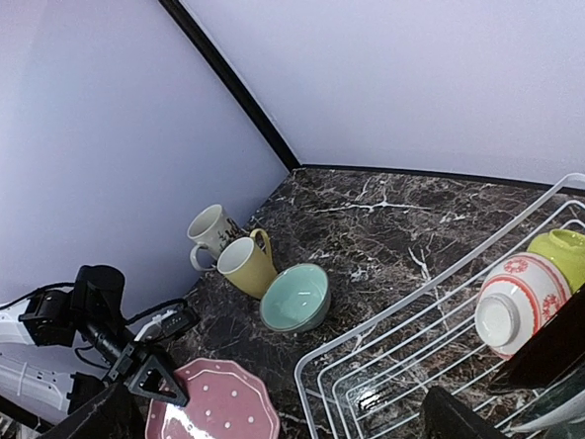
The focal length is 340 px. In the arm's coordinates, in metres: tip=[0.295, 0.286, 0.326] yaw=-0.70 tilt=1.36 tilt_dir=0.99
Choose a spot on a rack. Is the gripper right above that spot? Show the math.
Rack: pixel (365, 383)
Going straight down, the gripper lands: below the picture
Error right in the picture ≈ -0.061 m
Error up in the picture ≈ 0.154 m
Picture right, in the arm's axes = (cos(yaw), sin(yaw)) = (cos(-0.70), sin(-0.70)) = (0.765, -0.644)
Picture up, in the arm's axes = (-sin(yaw), cos(yaw)) = (0.644, 0.765)
Move = error right × picture right + error up × picture up = -0.061 × (0.765, -0.644) + 0.154 × (0.644, 0.765) = (0.053, 0.157) m
Goal = tip + move = (0.295, 0.286) + (0.053, 0.157) = (0.348, 0.443) m
Distance to move = √(0.053² + 0.157²) = 0.166 m
Lined up (within 0.02 m)? 0.166 ≥ 0.02, so no
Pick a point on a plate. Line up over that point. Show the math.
Plate: pixel (223, 434)
Going straight down, the gripper lands: below the picture
Error right in the picture ≈ -0.232 m
Error up in the picture ≈ 0.096 m
Picture right, in the arm's axes = (cos(yaw), sin(yaw)) = (cos(-0.70), sin(-0.70)) = (0.765, -0.644)
Picture up, in the arm's axes = (-sin(yaw), cos(yaw)) = (0.644, 0.765)
Move = error right × picture right + error up × picture up = -0.232 × (0.765, -0.644) + 0.096 × (0.644, 0.765) = (-0.116, 0.223) m
Goal = tip + move = (0.295, 0.286) + (-0.116, 0.223) = (0.179, 0.509) m
Distance to move = √((-0.116)² + 0.223²) = 0.251 m
Already lined up (within 0.02 m)? 0.251 ≥ 0.02, so no
